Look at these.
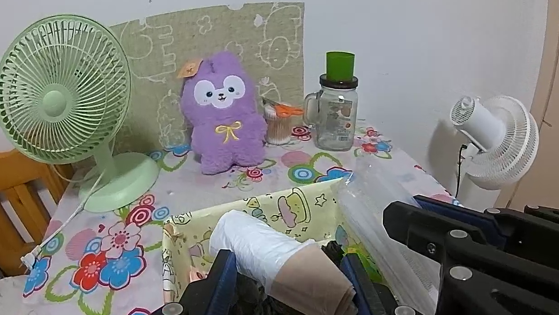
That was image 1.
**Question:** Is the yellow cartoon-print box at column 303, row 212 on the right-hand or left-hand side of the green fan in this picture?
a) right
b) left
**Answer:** a

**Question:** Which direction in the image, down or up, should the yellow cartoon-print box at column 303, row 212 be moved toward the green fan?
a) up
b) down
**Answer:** a

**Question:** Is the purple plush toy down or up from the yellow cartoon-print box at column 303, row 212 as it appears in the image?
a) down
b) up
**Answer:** b

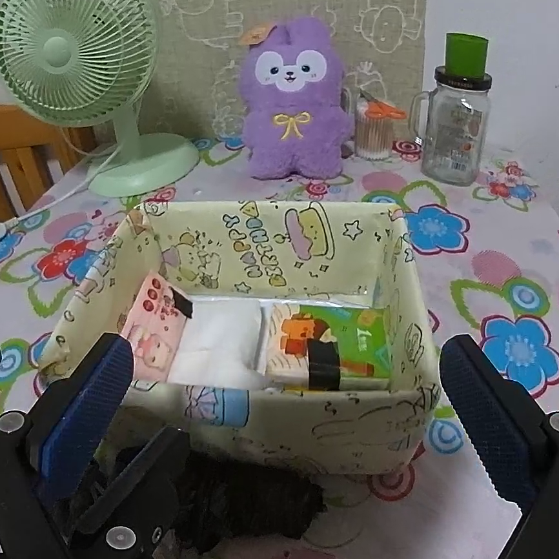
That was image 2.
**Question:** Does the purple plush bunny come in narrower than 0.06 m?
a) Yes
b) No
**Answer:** b

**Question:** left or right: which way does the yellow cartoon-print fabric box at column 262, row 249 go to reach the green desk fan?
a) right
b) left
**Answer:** b

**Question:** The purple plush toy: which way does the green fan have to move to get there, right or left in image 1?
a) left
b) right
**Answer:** b

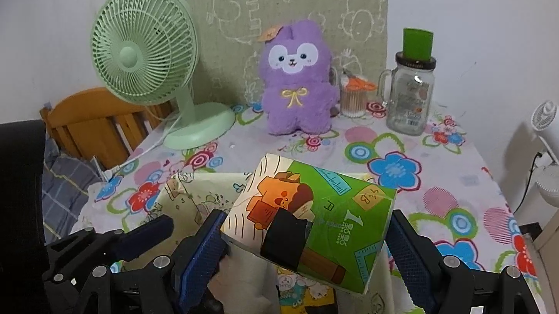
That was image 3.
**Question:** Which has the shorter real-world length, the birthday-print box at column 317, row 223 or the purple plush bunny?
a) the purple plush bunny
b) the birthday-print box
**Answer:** b

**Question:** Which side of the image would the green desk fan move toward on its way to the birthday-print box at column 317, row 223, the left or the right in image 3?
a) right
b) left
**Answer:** a

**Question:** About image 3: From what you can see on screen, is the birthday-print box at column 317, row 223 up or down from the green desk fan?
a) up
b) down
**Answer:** b

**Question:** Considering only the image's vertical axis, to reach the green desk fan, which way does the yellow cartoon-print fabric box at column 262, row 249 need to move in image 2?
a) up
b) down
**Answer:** a

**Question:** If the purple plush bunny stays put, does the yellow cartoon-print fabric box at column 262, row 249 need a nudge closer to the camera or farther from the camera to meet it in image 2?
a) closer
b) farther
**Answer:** b

